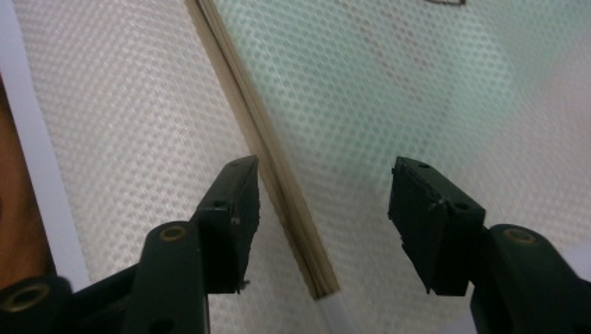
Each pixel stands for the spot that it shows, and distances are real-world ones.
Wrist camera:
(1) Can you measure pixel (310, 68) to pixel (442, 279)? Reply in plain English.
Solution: distance from pixel (310, 68) to pixel (442, 279) is roughly 4.4 inches
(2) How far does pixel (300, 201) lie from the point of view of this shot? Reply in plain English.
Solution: From the viewpoint of this photo, pixel (300, 201) is 5.3 inches away.
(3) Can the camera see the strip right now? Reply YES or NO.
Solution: YES
